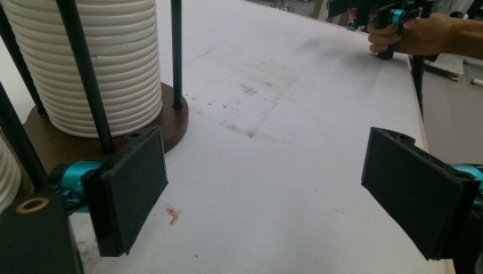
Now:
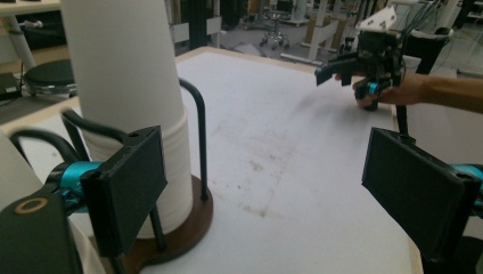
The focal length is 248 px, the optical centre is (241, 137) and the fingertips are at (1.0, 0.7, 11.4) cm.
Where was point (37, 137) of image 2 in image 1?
out of view
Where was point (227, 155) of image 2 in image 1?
[214, 76]
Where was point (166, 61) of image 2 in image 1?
out of view
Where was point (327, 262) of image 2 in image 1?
[329, 190]
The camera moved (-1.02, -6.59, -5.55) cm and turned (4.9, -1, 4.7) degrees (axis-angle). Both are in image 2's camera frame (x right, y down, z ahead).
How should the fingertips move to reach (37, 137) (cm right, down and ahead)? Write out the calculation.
Match in image 1: out of view, so can't triangulate
Depth ≈ 13.3 cm
Right of the camera ≈ -11.1 cm
Down from the camera ≈ 0.0 cm
Offset = (right, down, depth) - fingertips = (-11.1, 0.0, 13.3) - (1.0, 0.7, 11.4) = (-12.1, -0.7, 1.9) cm
Between the fingers? no
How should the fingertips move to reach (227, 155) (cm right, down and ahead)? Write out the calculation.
Match in image 1: (214, 76)
Lens distortion: small
Without the rotation = (214, 76) rotated by (-4.9, 1, -4.7) degrees = (215, 100)
Shift in y = 100 - 155 = -55 px
Pixels from centre = 100 - 137 = -37 px
Depth = (focal length * move down - pixels from centre * move ahead) / shift = (248 * (-6.59) - (-37) * (-5.55)) / (-55) = (-1634.32 - 205.35) / (-55) = -1839.67 / (-55) = 33.4 cm
Right of the camera = (x - centre x) * depth / focal length = (227 - 241) * 33.4 / 248 = -1.9 cm
Down from the camera = (y - centre y) * depth / focal length = (155 - 137) * 33.4 / 248 = 2.4 cm
Offset = (right, down, depth) - fingertips = (-1.9, 2.4, 33.4) - (1.0, 0.7, 11.4) = (-2.9, 1.7, 22.0) cm
Between the fingers? no
